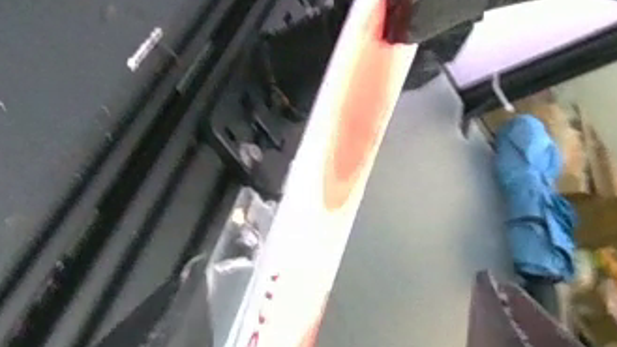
Tell me how to nudge the arm so it's aiming right at the red circle at x=362, y=87. -> right 0.003 m, then up 0.013 m
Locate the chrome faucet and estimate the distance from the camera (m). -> I'd need a view that shows the chrome faucet, and this one doesn't.
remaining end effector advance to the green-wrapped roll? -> There isn't a green-wrapped roll in this view.
